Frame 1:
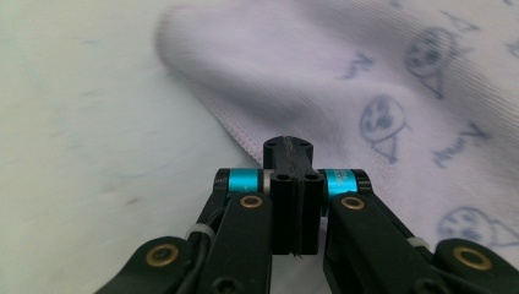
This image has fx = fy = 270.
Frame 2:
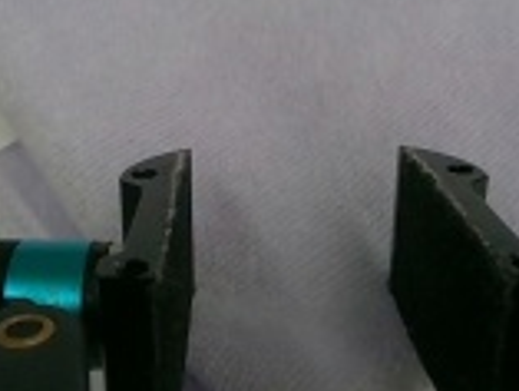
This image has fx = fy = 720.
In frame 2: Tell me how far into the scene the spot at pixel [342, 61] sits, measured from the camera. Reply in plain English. 138 millimeters, roughly.
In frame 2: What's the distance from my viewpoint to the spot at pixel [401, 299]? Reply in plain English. It's about 100 millimeters away.
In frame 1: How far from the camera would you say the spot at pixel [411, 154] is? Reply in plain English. That's 103 millimeters.
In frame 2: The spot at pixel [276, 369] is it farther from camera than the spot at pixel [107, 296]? Yes
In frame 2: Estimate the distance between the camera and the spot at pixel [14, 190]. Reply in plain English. 128 millimeters or so.
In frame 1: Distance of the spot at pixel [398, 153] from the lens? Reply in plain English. Depth: 103 millimeters.
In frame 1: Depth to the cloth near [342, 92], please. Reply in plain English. I'd estimate 116 millimeters.
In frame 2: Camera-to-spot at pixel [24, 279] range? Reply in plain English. 78 millimeters from the camera.
